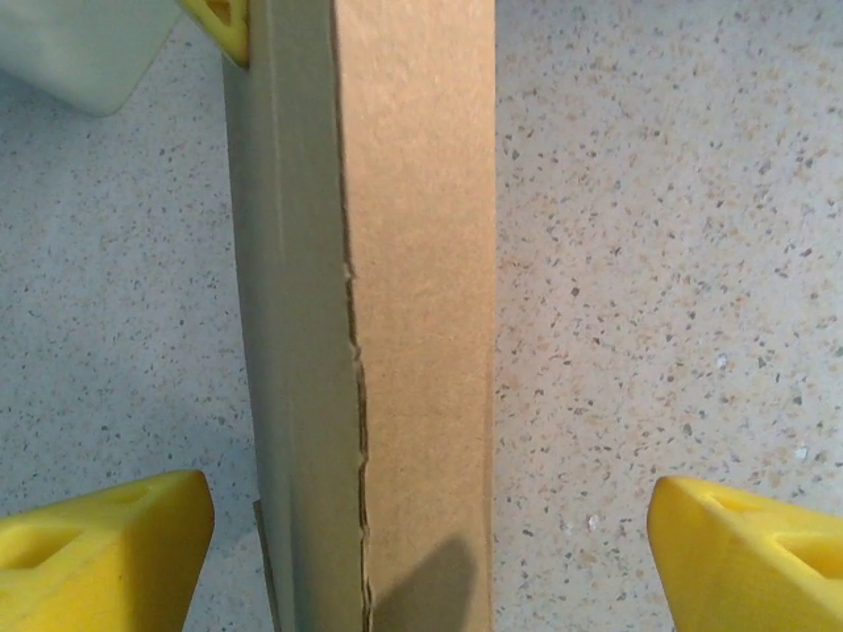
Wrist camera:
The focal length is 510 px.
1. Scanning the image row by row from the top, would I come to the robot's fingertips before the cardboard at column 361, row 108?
No.
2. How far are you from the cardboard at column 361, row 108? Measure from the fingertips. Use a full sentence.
From the end effector fingertips to the cardboard at column 361, row 108 it is 6.9 cm.
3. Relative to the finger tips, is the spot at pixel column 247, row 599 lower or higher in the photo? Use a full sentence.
In the photo, the spot at pixel column 247, row 599 appears lower than the finger tips.
